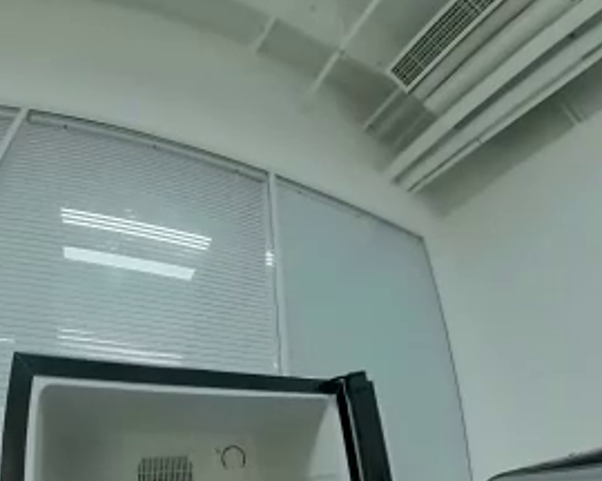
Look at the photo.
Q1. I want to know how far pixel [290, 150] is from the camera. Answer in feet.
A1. The camera is 6.1 feet from pixel [290, 150].

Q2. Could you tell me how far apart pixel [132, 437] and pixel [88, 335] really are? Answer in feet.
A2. 1.8 feet or so.

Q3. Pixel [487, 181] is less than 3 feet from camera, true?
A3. no

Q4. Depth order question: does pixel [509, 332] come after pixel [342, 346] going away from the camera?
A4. yes

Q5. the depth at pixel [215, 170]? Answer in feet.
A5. Approximately 4.9 feet.

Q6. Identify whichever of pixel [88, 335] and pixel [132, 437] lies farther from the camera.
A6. Pixel [88, 335], it's more distant.

